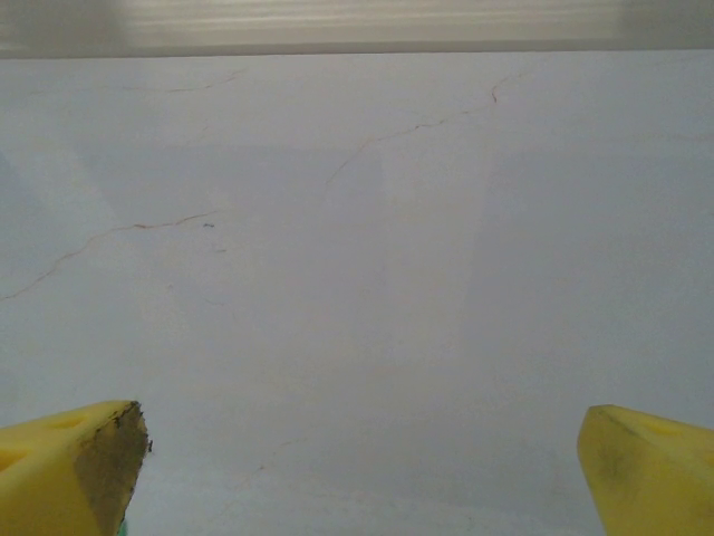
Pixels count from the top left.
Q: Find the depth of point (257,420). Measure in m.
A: 0.171 metres
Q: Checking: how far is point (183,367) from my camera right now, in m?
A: 0.189 metres
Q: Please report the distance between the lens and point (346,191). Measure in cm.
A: 26.0 centimetres
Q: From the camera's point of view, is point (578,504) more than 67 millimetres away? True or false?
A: true
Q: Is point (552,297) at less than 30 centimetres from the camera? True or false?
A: true
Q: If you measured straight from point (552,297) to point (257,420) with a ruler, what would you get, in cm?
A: 13.9 centimetres
